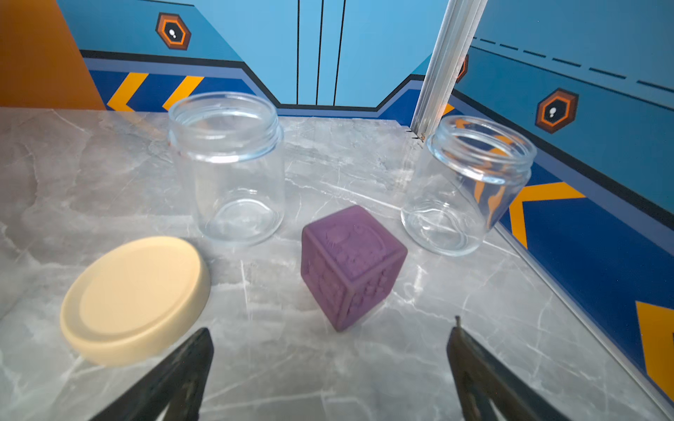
Input: If the end effector travels 200 millimetres straight along where it's pointed, does it stop short of the jars at x=229, y=171? Answer yes or no.
Output: no
Input: Does the jars at x=229, y=171 lie left or right of the jaws?
Output: left
Input: What's the vertical misalignment between the gripper heading and the jars at x=229, y=171, seen in the wrist cam?
Output: 33 millimetres up
